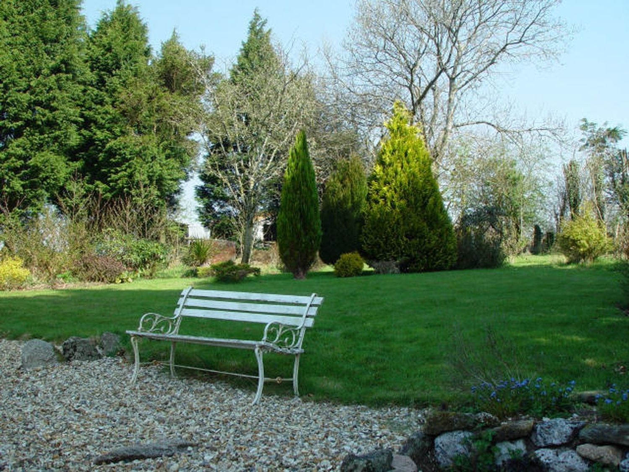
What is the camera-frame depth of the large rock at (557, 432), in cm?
285.0
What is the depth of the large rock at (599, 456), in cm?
266.8
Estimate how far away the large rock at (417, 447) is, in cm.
315.0
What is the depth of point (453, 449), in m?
3.045
